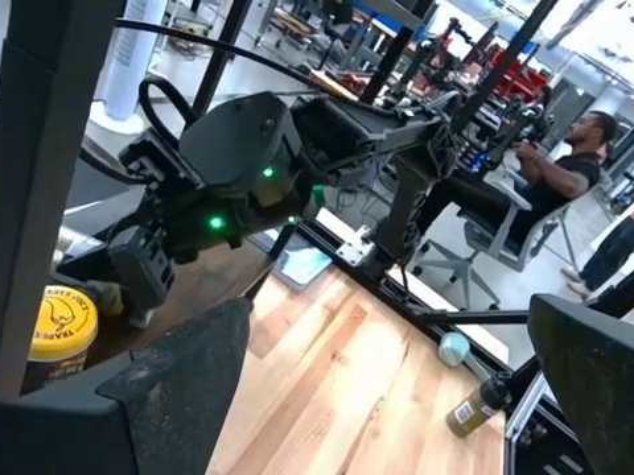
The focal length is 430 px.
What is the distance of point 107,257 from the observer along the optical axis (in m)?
0.345

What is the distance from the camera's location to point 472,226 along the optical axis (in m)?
2.699

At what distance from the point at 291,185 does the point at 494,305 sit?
9.334ft

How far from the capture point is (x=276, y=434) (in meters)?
0.529

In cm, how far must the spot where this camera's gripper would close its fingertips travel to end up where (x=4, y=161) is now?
11.6

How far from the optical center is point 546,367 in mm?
94

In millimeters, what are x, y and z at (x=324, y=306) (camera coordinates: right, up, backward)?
(14, -125, -772)

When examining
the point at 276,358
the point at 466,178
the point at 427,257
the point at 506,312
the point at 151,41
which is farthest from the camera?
the point at 427,257

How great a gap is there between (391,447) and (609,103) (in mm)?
5207

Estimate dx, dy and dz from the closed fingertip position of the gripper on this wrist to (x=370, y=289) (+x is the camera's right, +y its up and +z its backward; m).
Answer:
(0.095, -0.088, -0.775)

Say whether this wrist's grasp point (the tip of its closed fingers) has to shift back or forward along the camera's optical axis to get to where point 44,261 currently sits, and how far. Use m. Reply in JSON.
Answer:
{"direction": "forward", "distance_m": 0.043}

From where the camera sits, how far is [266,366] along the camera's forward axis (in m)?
0.604

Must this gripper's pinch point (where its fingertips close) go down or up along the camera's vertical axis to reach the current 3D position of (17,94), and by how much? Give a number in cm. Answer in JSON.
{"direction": "up", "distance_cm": 5.9}

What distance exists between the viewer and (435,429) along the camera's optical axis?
66.2 cm

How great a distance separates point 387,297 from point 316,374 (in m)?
0.291

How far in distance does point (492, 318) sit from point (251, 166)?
650 millimetres

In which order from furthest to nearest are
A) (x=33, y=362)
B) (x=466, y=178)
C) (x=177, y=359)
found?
(x=466, y=178)
(x=33, y=362)
(x=177, y=359)

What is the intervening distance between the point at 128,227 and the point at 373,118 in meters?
0.258

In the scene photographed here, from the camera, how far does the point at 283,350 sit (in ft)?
2.112

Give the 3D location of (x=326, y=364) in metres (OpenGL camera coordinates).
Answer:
(0.016, -0.198, -0.663)

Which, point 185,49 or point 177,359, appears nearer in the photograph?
point 177,359

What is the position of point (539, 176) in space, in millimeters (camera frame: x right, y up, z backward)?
(1252, 346, -2327)

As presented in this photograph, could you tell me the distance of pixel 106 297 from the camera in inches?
13.20

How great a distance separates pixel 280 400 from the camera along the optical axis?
0.573 meters

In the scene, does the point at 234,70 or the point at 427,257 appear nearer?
the point at 427,257

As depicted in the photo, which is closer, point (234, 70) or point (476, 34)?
point (476, 34)

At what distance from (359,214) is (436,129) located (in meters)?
2.343
